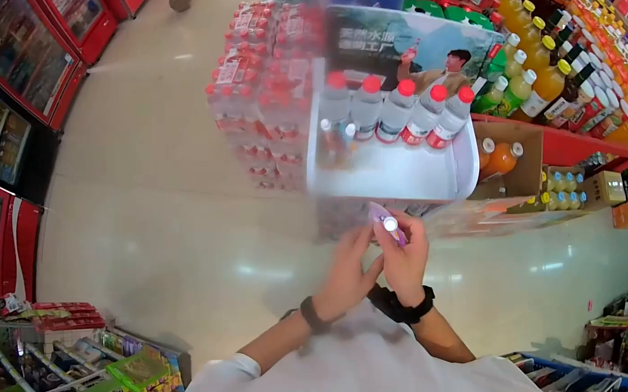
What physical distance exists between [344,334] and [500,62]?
0.626m

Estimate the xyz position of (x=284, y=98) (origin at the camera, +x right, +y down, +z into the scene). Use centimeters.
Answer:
(-8.2, -26.1, 71.8)

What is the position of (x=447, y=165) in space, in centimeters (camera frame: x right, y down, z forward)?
(33.6, -7.4, 64.5)

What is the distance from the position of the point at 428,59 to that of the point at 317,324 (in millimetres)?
500

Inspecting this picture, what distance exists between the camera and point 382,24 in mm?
374

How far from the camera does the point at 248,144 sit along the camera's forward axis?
1091 millimetres

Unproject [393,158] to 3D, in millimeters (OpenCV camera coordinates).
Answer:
(198, -92, 669)

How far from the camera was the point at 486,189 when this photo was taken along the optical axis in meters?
0.805

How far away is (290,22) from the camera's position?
2.733 feet

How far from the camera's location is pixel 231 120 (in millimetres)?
872

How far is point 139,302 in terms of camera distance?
1.491 metres

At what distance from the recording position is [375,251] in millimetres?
421

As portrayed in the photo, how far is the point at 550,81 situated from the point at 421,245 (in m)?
0.580

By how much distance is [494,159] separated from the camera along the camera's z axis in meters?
0.651

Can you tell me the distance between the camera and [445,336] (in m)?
0.361
